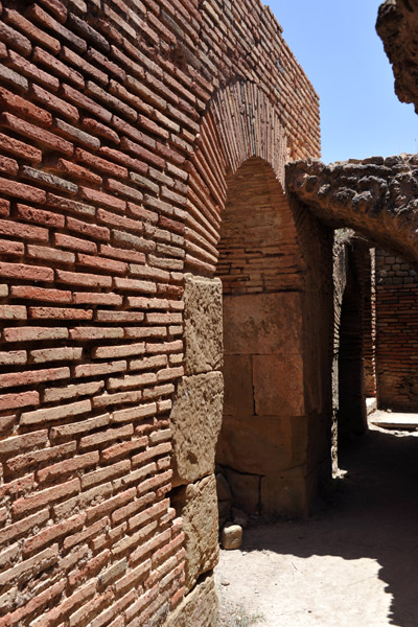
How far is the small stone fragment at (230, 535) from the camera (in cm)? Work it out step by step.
Edge pixels: (232, 524), (232, 550)
True size ≈ 25.7 cm
Apparent size = 550 - 524 = 26 px
Focal length ≈ 530 px
Distance = focal length × true size / apparent size = 530 × 25.7 / 26 = 523.9 cm
